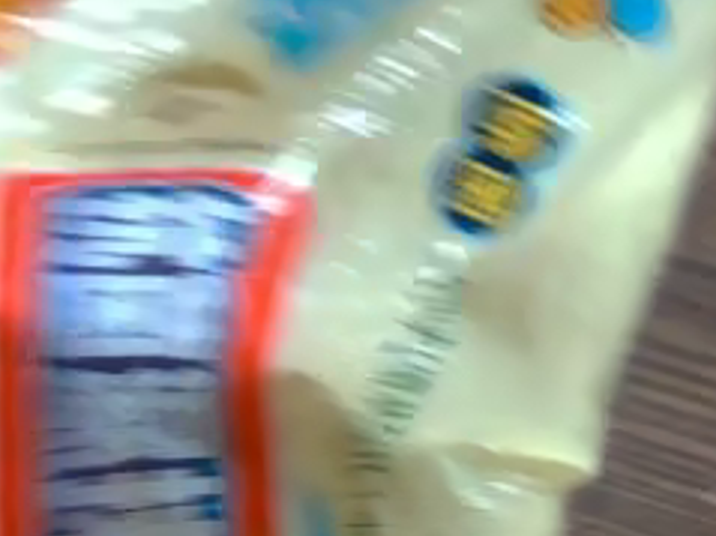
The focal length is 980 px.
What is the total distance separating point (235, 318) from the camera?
135 mm

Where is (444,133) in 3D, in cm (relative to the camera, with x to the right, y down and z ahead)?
(1.0, -1.6, 11.6)

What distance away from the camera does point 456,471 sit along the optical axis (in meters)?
0.15

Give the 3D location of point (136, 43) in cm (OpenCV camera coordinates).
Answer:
(-2.4, -2.5, 10.6)

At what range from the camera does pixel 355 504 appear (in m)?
0.15

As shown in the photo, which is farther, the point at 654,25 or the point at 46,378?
the point at 46,378

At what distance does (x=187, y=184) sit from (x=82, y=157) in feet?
0.04

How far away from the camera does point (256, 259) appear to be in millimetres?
130

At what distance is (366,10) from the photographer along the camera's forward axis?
0.11 meters

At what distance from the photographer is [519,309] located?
13.2cm

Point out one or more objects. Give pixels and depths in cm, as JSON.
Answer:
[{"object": "packet", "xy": [256, 268], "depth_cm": 13.1}]

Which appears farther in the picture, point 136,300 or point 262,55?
point 136,300

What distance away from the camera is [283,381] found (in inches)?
5.50

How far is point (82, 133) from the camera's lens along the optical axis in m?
0.11

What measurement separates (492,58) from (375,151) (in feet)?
0.06

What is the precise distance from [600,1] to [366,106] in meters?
0.03

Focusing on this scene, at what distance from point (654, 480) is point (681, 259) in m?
0.04
